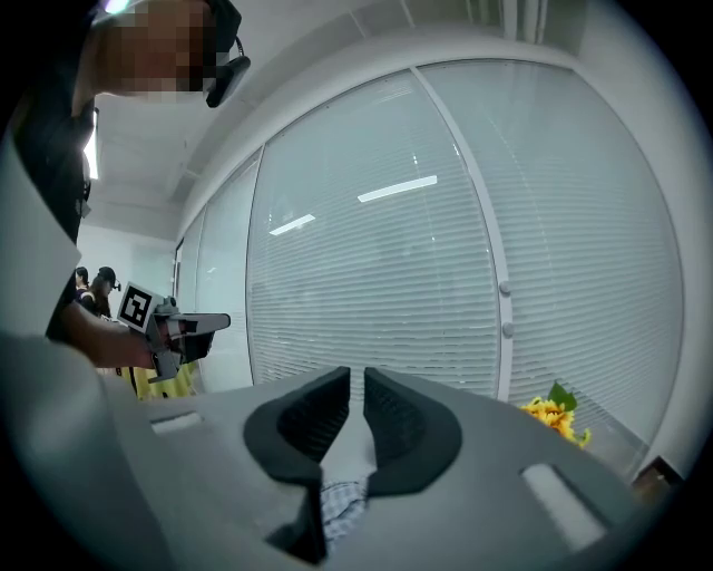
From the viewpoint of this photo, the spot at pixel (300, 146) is 77.7 cm away.
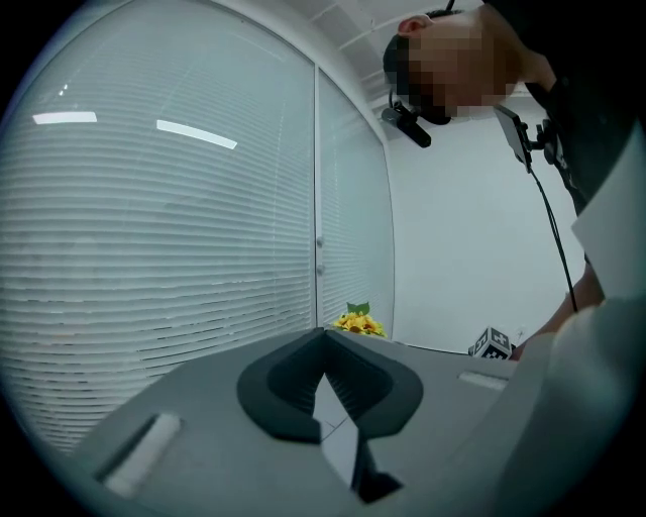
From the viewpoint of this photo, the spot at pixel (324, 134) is 64.0 cm away.
